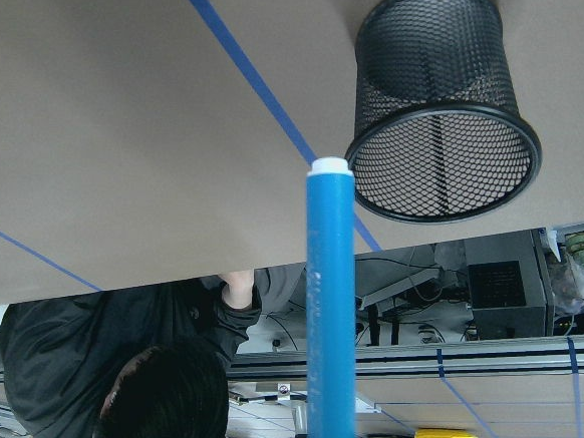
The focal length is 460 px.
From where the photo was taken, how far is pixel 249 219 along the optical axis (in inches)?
18.08

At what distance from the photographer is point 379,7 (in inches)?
9.91

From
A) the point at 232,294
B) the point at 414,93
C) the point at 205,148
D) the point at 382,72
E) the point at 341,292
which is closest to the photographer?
the point at 341,292

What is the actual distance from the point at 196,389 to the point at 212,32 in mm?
642

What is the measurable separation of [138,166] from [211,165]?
6.6cm

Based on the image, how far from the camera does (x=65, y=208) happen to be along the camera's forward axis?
0.480 meters

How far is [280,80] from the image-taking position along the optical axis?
0.306 metres

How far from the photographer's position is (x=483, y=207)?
24.5cm

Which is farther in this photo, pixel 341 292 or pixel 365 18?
pixel 365 18

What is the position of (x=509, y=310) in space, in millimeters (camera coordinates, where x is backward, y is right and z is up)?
(-1395, 652, -274)

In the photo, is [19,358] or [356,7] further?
[19,358]

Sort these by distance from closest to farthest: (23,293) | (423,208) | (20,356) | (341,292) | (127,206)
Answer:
(341,292), (423,208), (127,206), (23,293), (20,356)

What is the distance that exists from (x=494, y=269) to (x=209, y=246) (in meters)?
1.211

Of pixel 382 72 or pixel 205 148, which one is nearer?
pixel 382 72

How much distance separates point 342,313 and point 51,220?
0.468 m

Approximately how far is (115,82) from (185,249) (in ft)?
0.802

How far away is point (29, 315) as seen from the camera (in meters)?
0.813

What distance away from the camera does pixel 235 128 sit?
350 millimetres

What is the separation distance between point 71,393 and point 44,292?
0.222 metres

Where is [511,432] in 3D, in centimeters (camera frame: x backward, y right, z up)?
(-140.0, 66.0, -64.4)

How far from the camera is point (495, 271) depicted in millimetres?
1468

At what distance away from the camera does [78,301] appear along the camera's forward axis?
838mm

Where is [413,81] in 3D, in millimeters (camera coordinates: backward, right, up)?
(-218, 58, 65)
